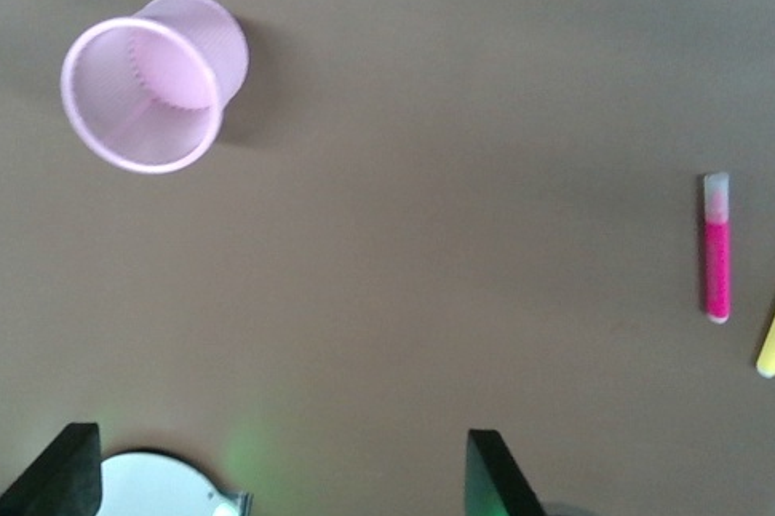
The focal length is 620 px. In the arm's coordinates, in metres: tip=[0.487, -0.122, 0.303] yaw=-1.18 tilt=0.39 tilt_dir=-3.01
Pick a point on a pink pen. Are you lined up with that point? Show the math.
Pink pen: pixel (718, 184)
Spot straight below the gripper: (351, 121)
Error right in the picture ≈ 0.261 m
Error up in the picture ≈ -0.044 m
Picture right, in the arm's axes = (cos(yaw), sin(yaw)) = (cos(-1.18), sin(-1.18)) = (0.381, -0.925)
Picture up, in the arm's axes = (-sin(yaw), cos(yaw)) = (0.925, 0.381)
Move = error right * picture right + error up * picture up = 0.261 * (0.381, -0.925) + (-0.044) * (0.925, 0.381) = (0.059, -0.258) m
Target = tip + move = (0.487, -0.122) + (0.059, -0.258) = (0.546, -0.380) m
Length of the move = sqrt(0.059^2 + (-0.258)^2) = 0.265 m
Lined up (within 0.02 m)? 0.265 >= 0.02, so no
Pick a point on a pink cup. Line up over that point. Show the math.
Pink cup: pixel (152, 77)
Spot straight below the gripper: (351, 121)
Error right in the picture ≈ -0.140 m
Error up in the picture ≈ 0.034 m
Picture right, in the arm's axes = (cos(yaw), sin(yaw)) = (cos(-1.18), sin(-1.18)) = (0.381, -0.925)
Picture up, in the arm's axes = (-sin(yaw), cos(yaw)) = (0.925, 0.381)
Move = error right * picture right + error up * picture up = -0.140 * (0.381, -0.925) + 0.034 * (0.925, 0.381) = (-0.022, 0.142) m
Target = tip + move = (0.487, -0.122) + (-0.022, 0.142) = (0.465, 0.020) m
Length of the move = sqrt((-0.022)^2 + 0.142^2) = 0.144 m
Lined up before moving (within 0.02 m)? 0.144 >= 0.02, so no
